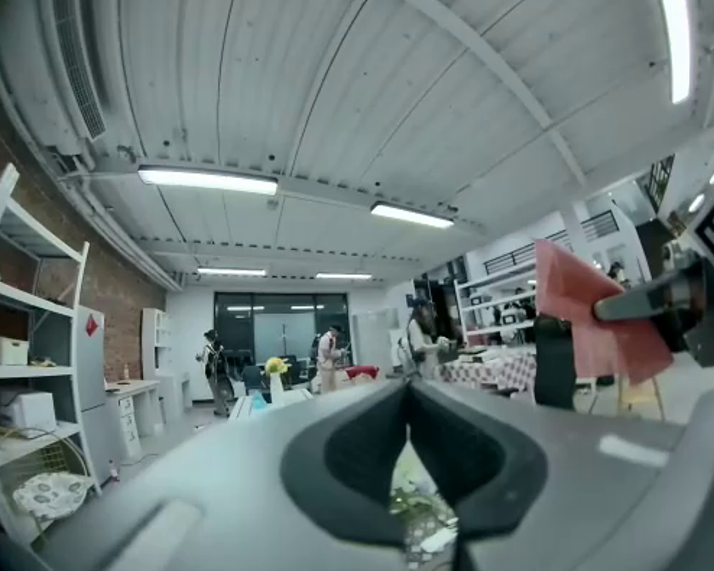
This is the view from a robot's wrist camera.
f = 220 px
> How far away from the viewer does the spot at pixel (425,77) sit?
112 cm
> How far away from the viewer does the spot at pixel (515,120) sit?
133 cm
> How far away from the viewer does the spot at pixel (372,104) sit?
139 cm
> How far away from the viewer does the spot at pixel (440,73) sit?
106 cm
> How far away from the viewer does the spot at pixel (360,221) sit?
317 cm
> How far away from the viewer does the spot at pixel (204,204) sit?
243 cm
